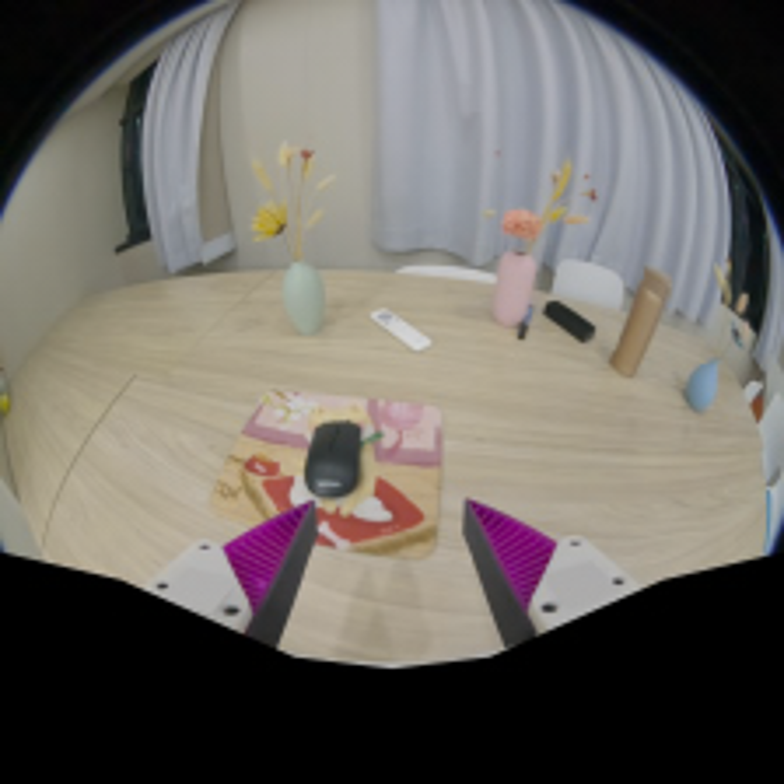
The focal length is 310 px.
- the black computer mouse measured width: 0.055 meters.
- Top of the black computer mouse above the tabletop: 0.037 meters.
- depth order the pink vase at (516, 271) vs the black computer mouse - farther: The pink vase.
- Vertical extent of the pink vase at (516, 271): 0.145 meters.
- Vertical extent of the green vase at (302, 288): 0.130 meters.
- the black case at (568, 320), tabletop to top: 0.034 meters.
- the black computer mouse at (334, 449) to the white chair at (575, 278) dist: 1.096 meters.
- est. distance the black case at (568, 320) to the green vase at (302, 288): 0.520 meters.
